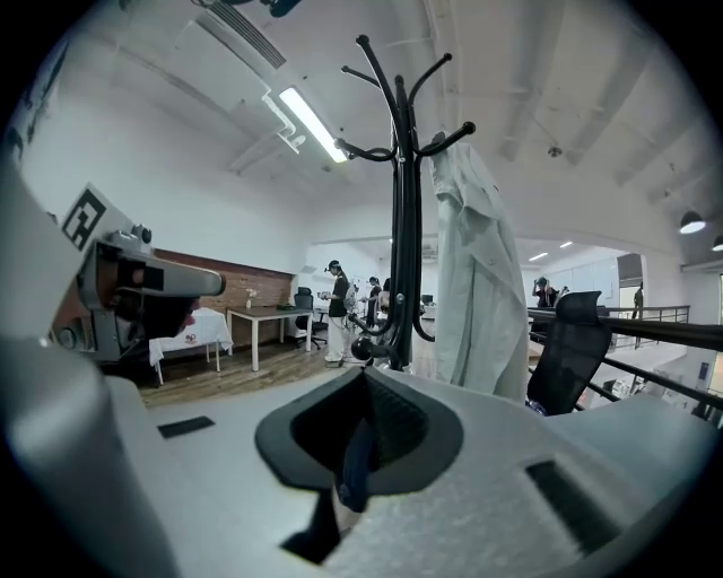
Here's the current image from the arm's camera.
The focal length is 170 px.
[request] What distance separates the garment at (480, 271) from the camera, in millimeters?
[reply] 254 mm
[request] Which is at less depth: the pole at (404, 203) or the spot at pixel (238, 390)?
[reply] The pole at (404, 203)
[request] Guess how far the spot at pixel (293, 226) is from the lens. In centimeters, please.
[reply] 312.9 cm
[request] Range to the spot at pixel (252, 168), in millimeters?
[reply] 2182 mm
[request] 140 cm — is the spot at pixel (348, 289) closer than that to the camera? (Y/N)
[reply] N
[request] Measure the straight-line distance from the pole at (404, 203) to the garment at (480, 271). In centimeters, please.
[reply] 17.3 cm
